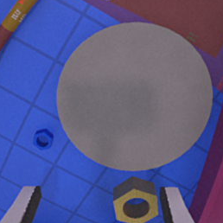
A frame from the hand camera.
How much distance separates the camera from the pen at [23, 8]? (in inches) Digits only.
6
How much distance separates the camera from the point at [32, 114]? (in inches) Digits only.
7
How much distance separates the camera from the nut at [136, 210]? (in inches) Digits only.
8
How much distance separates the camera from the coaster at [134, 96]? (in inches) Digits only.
7
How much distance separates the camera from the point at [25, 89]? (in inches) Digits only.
7
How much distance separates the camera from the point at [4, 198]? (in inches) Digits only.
8
